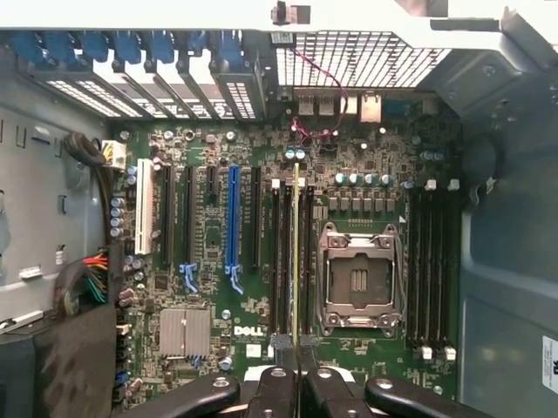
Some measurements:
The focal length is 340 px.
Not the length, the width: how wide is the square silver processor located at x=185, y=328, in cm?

4.5 cm.

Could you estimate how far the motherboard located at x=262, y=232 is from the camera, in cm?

31.8 cm.

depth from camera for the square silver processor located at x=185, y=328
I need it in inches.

12.2 in.

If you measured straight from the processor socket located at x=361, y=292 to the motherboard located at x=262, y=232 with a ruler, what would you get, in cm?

10.5 cm.

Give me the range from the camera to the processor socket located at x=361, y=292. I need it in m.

0.312 m.

